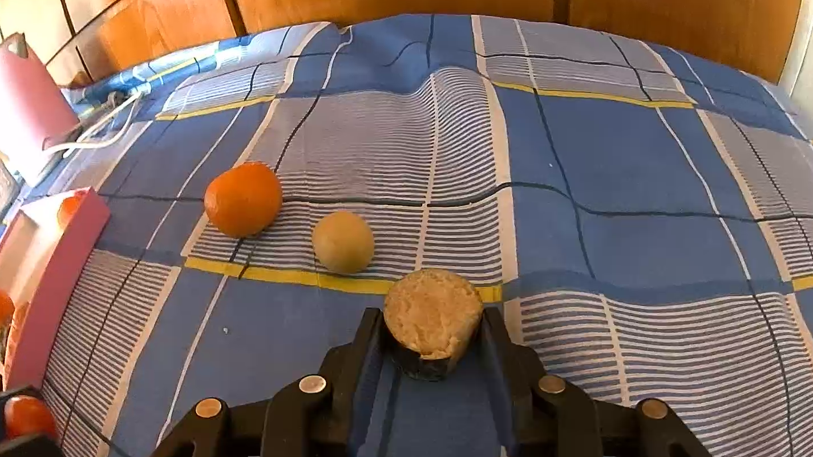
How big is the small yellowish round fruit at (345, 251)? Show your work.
Physical span ≈ 2.8 cm
Endpoints: (335, 211), (351, 274)
Span in the image = √((351 - 335)² + (274 - 211)²) = 65 px
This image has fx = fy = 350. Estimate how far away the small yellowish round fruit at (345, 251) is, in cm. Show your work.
Depth = focal length × physical span / span in the image = 350 × 2.8 / 65 = 15.1 cm
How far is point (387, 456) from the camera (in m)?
0.097
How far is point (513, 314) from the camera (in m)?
0.123
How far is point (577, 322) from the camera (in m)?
0.111
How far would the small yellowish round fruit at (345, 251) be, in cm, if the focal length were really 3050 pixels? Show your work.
Depth = focal length × physical span / span in the image = 3050 × 2.8 / 65 = 131.4 cm
